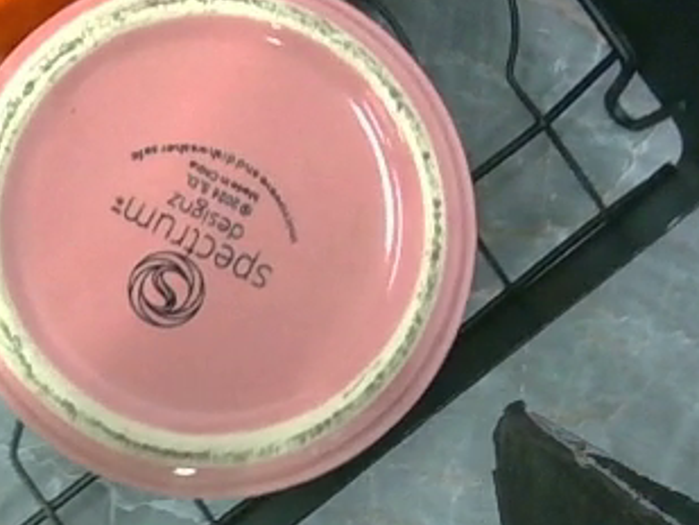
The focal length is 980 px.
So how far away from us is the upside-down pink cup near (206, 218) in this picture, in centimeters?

Depth: 16.0 centimeters.

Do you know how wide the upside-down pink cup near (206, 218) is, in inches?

About 3.3 inches across.

